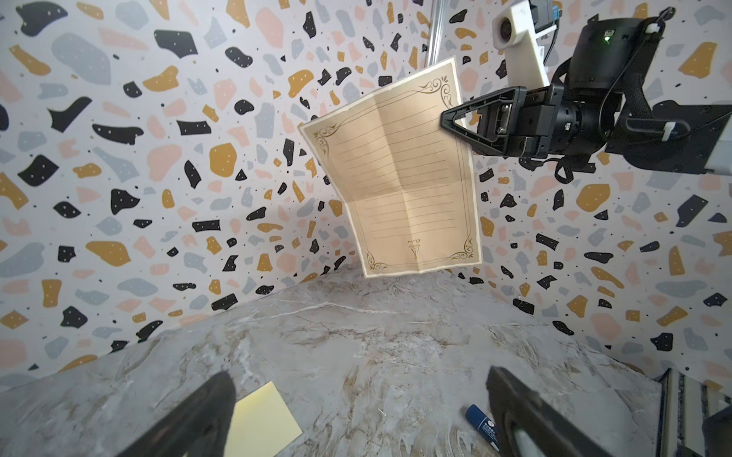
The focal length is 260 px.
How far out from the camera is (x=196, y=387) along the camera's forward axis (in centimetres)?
44.9

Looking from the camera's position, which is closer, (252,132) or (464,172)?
(464,172)

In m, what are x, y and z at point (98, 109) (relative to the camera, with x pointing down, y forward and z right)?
(-0.193, 0.400, -0.410)

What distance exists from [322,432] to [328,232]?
1.601ft

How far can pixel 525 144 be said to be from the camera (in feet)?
0.868

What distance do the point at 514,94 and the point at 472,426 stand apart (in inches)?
18.03

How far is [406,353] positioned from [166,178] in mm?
576

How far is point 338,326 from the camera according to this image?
1.964 feet

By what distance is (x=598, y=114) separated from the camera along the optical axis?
29.2 centimetres

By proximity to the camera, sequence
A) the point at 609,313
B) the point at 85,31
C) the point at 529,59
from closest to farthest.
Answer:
the point at 529,59 → the point at 85,31 → the point at 609,313

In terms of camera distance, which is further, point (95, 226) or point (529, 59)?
point (95, 226)

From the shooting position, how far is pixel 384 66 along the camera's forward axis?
0.713 metres

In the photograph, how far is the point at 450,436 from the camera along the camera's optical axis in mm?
408

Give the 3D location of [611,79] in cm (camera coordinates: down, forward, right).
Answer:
(-16.1, 27.4, 26.8)

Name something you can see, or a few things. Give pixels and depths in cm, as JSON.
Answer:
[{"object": "pale yellow envelope", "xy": [261, 423], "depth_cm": 40.4}, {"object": "blue glue stick", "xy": [481, 425], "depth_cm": 40.4}]

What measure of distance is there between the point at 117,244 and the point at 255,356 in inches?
12.55

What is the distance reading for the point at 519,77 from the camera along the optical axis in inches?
11.60

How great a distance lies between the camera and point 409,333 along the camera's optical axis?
59.5 centimetres
